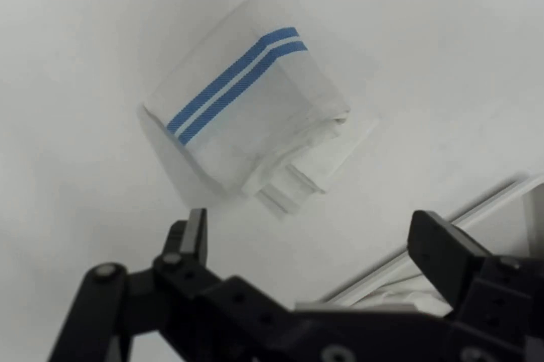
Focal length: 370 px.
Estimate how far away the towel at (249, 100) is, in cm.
34.0
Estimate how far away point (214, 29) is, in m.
0.343
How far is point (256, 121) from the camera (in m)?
0.328
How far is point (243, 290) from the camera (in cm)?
9.3
